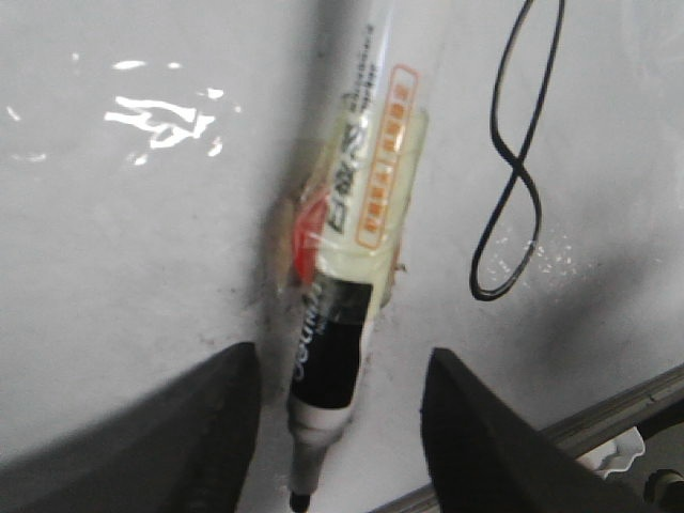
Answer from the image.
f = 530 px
- far object the surface at (192, 343) vs the surface at (559, 120): the surface at (559, 120)
- the surface at (270, 475) z-depth: 5.3 inches
- the surface at (485, 340) camera distance: 6.4 inches
- range offset the surface at (417, 482) behind the surface at (179, 166): 2.7 inches
- the surface at (113, 345) distance to camera: 4.0 inches
- Euclidean distance the surface at (485, 340) to the surface at (192, 343): 3.6 inches
- line length the surface at (559, 120) to the surface at (113, 345): 5.0 inches
